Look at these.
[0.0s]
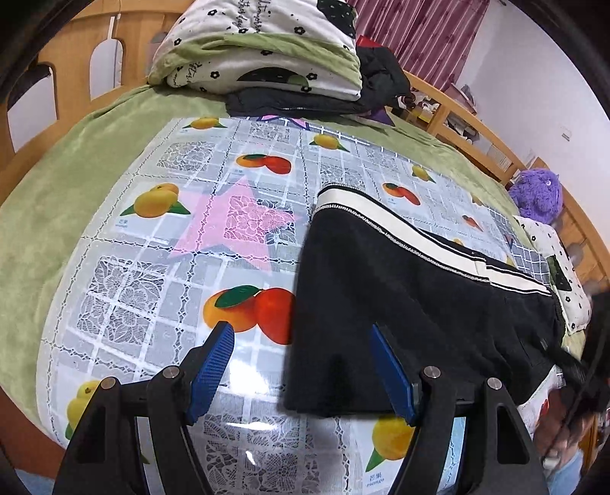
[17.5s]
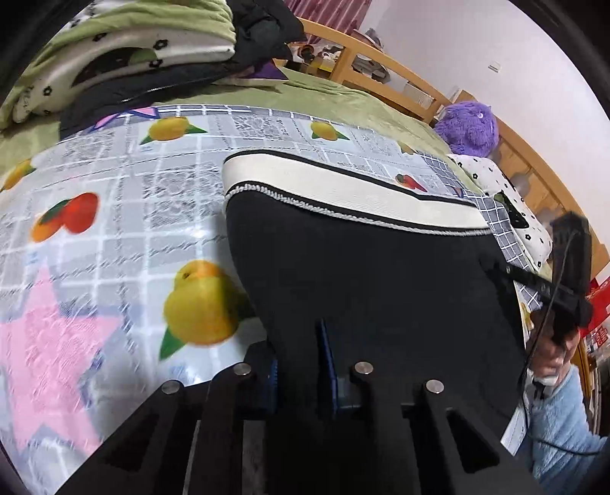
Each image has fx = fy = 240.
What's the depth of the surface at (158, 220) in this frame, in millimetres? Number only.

163

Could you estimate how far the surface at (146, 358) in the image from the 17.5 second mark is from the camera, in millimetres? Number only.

109

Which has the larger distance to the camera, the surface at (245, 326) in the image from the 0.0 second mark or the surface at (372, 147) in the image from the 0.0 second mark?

surface at (372, 147) in the image from the 0.0 second mark

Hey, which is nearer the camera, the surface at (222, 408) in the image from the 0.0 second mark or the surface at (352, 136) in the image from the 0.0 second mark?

surface at (222, 408) in the image from the 0.0 second mark

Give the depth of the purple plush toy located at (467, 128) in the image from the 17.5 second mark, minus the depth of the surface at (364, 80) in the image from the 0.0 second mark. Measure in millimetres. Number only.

314

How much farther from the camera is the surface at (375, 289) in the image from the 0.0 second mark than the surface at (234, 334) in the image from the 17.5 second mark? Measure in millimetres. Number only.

57

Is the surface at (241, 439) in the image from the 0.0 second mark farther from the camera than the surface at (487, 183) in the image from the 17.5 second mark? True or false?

False

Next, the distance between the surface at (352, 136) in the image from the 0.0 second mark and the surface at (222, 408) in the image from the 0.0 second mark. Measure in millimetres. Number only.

596

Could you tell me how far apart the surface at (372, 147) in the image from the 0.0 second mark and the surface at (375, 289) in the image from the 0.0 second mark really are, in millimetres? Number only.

463

